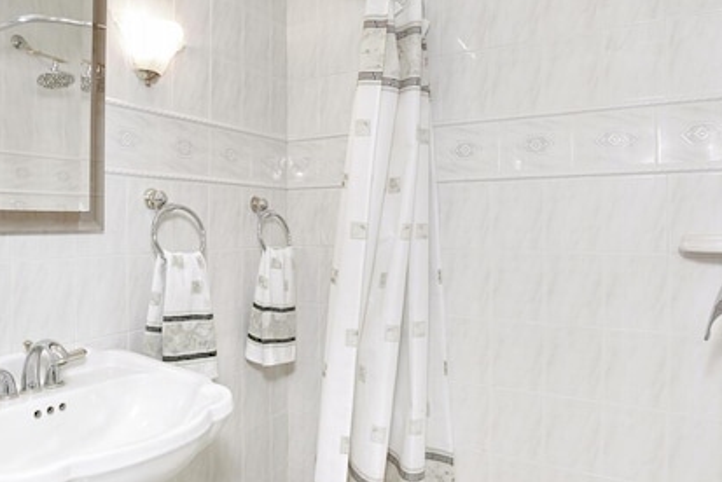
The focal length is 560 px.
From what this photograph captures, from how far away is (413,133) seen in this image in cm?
179

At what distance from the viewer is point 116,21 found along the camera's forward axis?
1.55 m

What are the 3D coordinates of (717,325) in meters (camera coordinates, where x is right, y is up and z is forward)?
(0.95, -0.23, 1.58)

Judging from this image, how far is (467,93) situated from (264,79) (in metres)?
0.77

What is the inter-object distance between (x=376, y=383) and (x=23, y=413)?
0.99m

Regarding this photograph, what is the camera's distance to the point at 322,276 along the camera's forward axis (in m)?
2.18

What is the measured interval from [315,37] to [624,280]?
1.40 metres

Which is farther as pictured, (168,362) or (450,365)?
(450,365)

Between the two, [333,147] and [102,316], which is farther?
[333,147]

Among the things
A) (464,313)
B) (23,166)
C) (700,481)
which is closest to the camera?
(23,166)

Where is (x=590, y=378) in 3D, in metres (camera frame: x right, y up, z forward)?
(0.68, -0.41, 1.74)

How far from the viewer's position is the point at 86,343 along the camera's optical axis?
58.5 inches

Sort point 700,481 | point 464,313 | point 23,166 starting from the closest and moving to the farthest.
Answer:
point 23,166, point 700,481, point 464,313

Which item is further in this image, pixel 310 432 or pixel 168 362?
pixel 310 432

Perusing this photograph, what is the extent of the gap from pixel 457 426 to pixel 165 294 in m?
1.06

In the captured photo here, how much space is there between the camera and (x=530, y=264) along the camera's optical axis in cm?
182

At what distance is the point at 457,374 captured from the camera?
1.94 metres

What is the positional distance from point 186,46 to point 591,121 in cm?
128

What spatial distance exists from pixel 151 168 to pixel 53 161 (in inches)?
11.7

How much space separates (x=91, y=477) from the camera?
3.03 feet

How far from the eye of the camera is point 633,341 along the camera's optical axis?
1.68 meters

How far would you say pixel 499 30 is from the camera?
1.84 meters

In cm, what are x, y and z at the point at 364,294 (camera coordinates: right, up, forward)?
(1, -17, 178)
